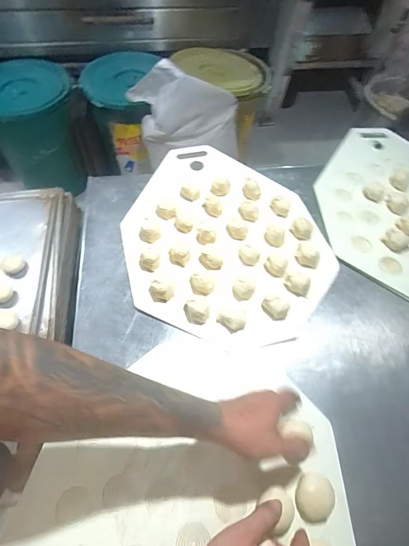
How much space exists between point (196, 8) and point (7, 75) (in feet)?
2.915

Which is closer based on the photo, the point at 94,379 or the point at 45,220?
the point at 94,379

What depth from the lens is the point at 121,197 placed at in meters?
0.726

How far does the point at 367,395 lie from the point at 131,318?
1.329 ft

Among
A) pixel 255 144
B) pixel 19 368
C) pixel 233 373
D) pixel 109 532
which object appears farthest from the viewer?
pixel 255 144

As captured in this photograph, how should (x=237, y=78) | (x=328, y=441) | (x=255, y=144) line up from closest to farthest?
(x=328, y=441)
(x=237, y=78)
(x=255, y=144)

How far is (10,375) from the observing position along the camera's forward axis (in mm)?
271

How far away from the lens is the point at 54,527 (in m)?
0.399

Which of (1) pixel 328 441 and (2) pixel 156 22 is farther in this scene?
(2) pixel 156 22

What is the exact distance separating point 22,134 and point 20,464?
1387 millimetres

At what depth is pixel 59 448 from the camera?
0.435 metres

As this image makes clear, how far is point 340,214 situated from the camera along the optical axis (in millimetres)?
677

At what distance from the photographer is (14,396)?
0.271 meters

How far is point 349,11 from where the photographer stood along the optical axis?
4.683 ft

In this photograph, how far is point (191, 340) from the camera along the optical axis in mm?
544

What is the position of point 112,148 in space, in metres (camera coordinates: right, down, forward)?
(-0.434, -0.588, 1.512)

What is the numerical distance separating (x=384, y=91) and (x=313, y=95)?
689mm

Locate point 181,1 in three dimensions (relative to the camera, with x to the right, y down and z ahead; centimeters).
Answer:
(-9.7, -113.5, 134.7)

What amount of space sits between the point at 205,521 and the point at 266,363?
0.759ft

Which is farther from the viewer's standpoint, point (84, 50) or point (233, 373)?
point (84, 50)

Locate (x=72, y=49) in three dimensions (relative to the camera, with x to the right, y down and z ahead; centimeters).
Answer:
(-59.7, -101.2, 145.6)

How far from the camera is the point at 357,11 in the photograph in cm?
143.1

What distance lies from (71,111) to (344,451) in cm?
156.3
